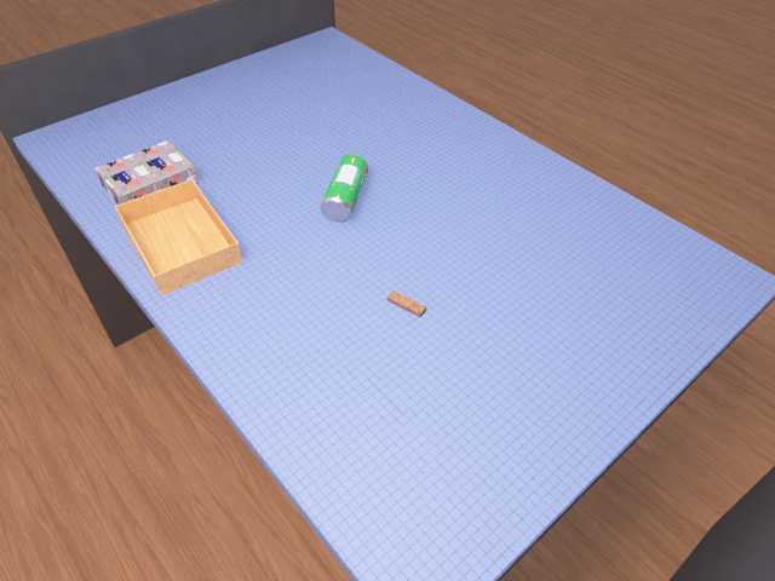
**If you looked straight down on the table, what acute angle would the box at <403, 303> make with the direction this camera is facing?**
57°

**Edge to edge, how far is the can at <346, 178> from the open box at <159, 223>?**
6 inches

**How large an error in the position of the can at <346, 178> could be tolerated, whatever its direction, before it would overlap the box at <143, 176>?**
10 inches

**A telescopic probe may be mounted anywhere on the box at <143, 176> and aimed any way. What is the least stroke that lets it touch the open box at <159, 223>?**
1 inch

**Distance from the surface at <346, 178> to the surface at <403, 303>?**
10 inches

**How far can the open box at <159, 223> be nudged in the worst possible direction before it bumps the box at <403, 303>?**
10 inches

